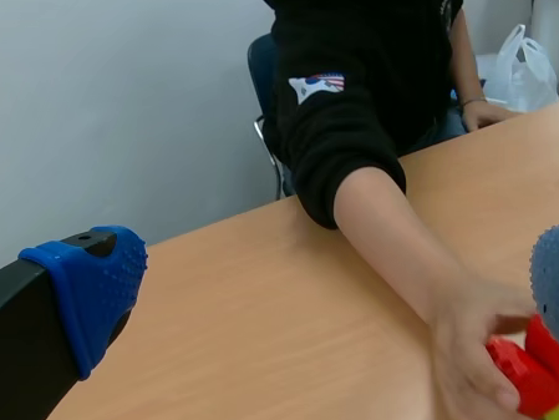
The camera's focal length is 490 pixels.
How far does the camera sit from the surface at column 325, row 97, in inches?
Looks like 23.2 in.
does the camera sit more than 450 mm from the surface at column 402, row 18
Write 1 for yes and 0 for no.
1
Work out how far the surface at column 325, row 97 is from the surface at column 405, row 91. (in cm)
I get 27.9 cm.
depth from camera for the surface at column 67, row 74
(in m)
Close to 0.868 m.
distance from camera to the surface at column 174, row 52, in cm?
Roughly 97.7 cm from the viewpoint.
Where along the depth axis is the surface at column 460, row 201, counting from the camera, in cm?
The depth is 58.1 cm.
